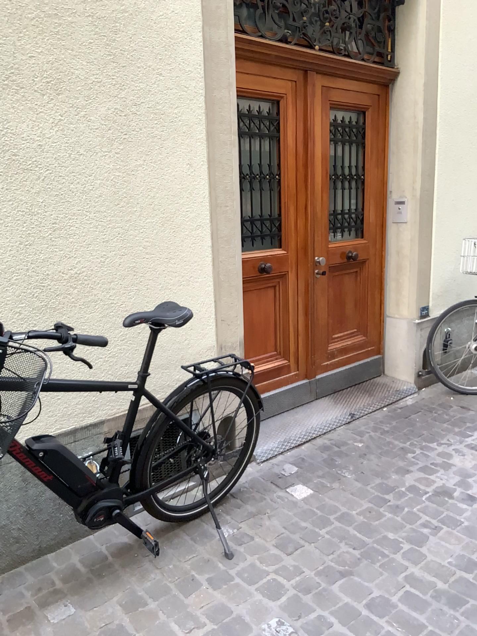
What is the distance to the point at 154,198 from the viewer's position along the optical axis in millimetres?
2346

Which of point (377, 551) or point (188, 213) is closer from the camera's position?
point (377, 551)

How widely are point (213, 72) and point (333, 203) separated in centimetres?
141

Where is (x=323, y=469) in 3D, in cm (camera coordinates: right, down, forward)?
(45, 82, 284)

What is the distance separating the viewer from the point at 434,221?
388 cm

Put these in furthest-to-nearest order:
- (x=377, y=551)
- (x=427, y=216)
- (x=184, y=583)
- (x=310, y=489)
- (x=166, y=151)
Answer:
(x=427, y=216)
(x=310, y=489)
(x=166, y=151)
(x=377, y=551)
(x=184, y=583)

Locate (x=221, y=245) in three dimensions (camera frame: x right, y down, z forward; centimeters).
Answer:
(-9, -35, 264)

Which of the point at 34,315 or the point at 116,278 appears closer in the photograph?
the point at 34,315

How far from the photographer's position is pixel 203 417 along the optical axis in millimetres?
2598

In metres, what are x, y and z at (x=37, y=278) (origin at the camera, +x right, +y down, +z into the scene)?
(-0.78, -0.15, 2.05)

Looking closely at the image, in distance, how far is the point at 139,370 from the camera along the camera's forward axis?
6.98 ft

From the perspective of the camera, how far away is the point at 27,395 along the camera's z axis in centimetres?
148

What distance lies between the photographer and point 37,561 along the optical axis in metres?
2.18

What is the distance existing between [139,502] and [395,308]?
247 centimetres

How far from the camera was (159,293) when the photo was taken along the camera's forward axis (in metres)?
2.44

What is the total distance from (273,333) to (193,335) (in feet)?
3.05

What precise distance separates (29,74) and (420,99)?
2.63m

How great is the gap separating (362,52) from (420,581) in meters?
3.08

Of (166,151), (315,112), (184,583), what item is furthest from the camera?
(315,112)

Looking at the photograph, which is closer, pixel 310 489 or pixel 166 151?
pixel 166 151

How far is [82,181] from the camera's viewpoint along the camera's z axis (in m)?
2.12

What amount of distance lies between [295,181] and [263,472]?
5.67 ft

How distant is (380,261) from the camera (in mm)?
3951
